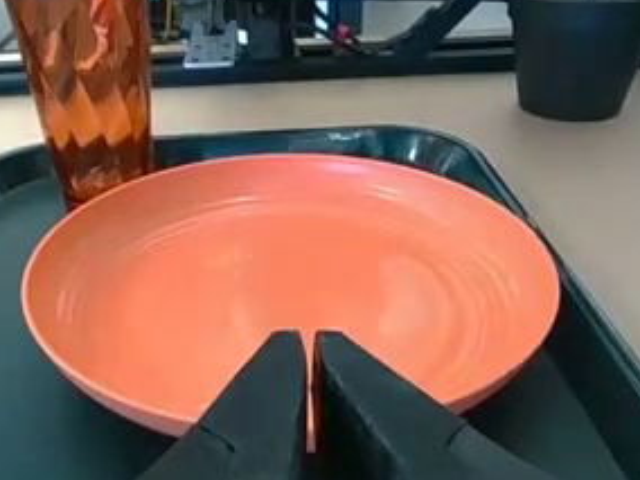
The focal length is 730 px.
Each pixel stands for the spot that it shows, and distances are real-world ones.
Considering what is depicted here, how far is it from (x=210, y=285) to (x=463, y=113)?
0.332 metres

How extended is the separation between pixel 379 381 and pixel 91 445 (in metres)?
0.244

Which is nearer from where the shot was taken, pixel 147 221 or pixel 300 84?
pixel 147 221

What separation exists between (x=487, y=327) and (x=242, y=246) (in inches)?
5.79

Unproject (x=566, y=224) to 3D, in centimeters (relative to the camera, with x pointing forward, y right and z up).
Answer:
(47.0, 15.1, 1.0)

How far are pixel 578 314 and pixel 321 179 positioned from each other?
17.8cm

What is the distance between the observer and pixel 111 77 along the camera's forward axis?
0.435 metres

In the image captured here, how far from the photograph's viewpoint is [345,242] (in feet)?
1.407

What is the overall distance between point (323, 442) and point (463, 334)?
27.2 cm

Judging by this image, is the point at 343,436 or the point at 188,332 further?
the point at 188,332

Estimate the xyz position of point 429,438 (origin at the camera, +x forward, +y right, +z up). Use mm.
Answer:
(73, 10, -19)

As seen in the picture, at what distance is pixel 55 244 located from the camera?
36.9 centimetres

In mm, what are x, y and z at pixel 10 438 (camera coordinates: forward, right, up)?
(300, -133, -85)

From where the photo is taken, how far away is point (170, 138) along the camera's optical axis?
541 millimetres

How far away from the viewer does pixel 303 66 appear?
2.344 ft

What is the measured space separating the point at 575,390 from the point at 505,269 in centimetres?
7.1

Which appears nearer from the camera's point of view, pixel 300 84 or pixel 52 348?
pixel 52 348

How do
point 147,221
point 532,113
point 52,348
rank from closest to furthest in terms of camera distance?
point 52,348 < point 147,221 < point 532,113

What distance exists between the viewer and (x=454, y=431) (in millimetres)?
74

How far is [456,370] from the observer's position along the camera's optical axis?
32.8 centimetres

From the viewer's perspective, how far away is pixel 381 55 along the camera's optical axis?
0.730 meters

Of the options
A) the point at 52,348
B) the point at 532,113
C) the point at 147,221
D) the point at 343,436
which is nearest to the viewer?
the point at 343,436

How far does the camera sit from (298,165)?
0.462 m
